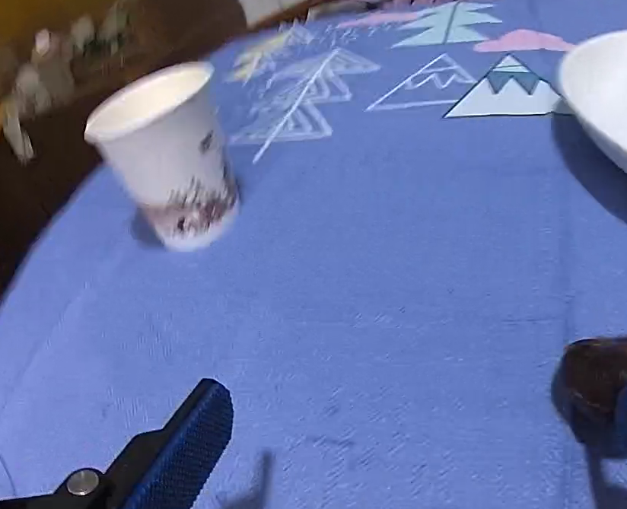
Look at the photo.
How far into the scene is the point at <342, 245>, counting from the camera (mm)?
221 mm
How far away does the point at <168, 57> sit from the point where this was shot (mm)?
975 mm
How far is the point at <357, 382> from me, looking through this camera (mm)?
165 mm
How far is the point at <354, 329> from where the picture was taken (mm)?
183 mm
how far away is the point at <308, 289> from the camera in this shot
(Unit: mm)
207 mm
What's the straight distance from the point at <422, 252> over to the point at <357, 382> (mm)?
68 mm
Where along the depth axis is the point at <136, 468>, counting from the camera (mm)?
80 mm
